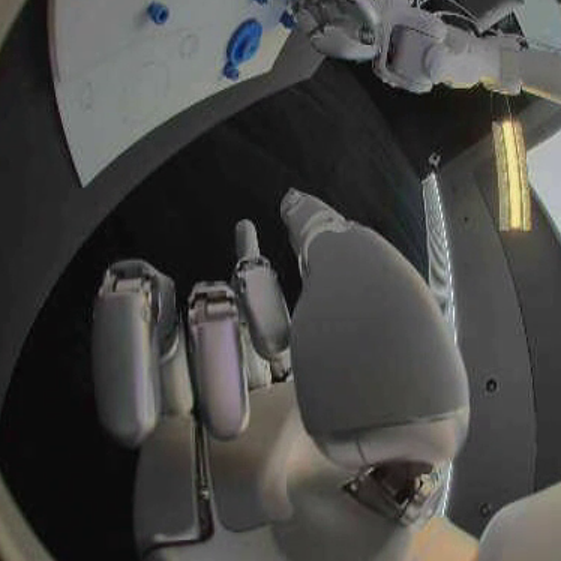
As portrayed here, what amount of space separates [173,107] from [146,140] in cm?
5.5

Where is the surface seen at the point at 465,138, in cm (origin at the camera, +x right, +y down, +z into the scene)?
(268.0, -164.8, 186.3)

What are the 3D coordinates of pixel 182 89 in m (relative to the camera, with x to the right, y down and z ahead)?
(-0.134, -0.194, 0.202)

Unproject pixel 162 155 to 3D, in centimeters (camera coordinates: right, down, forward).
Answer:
(-20.4, -16.4, 28.9)

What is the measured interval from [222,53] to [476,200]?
8.693ft

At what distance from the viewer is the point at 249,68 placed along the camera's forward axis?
293 millimetres

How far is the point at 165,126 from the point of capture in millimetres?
245

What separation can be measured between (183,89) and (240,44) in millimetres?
93

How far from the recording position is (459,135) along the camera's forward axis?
1900 mm

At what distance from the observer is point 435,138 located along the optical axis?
7.061ft

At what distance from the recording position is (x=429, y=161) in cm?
241.0

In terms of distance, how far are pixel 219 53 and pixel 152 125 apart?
0.390 ft

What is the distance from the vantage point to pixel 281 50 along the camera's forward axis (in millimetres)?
326

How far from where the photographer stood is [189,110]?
267 mm

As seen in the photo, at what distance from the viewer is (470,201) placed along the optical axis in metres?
1.59

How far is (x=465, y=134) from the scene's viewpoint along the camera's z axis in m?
1.83
